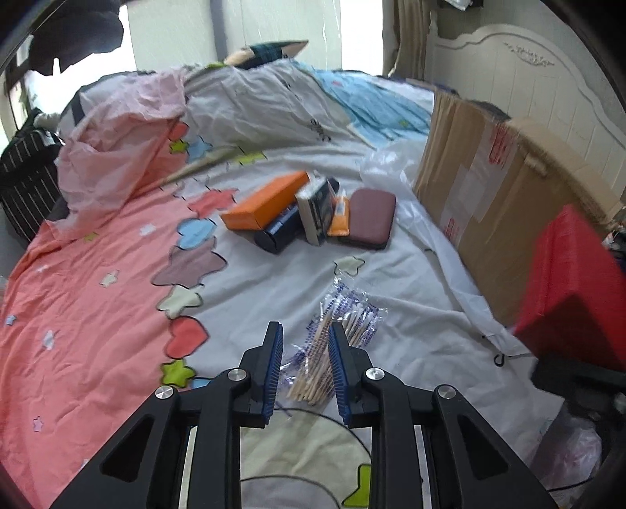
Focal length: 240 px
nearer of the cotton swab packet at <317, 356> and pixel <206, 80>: The cotton swab packet at <317, 356>.
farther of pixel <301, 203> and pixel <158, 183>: Pixel <158, 183>.
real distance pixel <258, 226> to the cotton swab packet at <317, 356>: 14.5 centimetres.
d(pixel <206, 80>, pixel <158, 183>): 27.5 centimetres.
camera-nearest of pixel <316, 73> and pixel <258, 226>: Pixel <258, 226>.
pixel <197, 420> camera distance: 6.3 centimetres.
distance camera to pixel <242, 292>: 23.8 centimetres.
